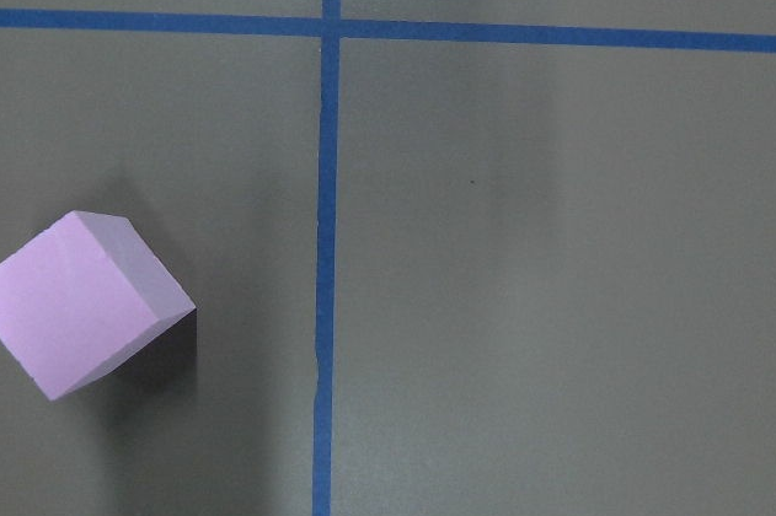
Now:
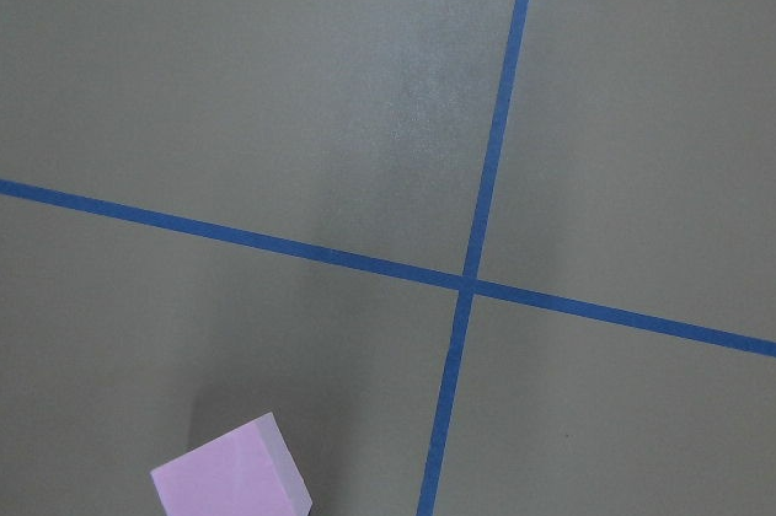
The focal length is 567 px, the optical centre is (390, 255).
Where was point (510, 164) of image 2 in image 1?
out of view
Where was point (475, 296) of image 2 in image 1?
[342, 40]
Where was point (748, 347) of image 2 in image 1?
[671, 43]
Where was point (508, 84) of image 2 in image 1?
out of view
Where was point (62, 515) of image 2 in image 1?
out of view
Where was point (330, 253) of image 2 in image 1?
[155, 19]
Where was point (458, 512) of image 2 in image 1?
[362, 287]
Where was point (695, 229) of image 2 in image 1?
out of view
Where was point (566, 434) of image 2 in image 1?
[471, 180]
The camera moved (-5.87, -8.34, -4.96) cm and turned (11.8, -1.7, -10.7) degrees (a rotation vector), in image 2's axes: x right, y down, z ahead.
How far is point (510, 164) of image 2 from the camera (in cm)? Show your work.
Same point in image 1: out of view, so can't triangulate
Estimated depth ≈ 40.3 cm
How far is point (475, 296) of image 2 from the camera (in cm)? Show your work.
Same point in image 1: (342, 40)
Lens distortion: small
With the camera's turn undone = (342, 40) rotated by (-11.8, 1.7, 10.7) degrees = (389, 162)
Disparity in y = 162 - 296 = -134 px
Pixels from centre = 162 - 255 = -93 px
Depth = (focal length × move down - pixels from centre × move ahead) / disparity = (567 × (-8.34) - (-93) × (-4.96)) / (-134) = (-4728.78 - 461.28) / (-134) = -5190.06 / (-134) = 38.7 cm
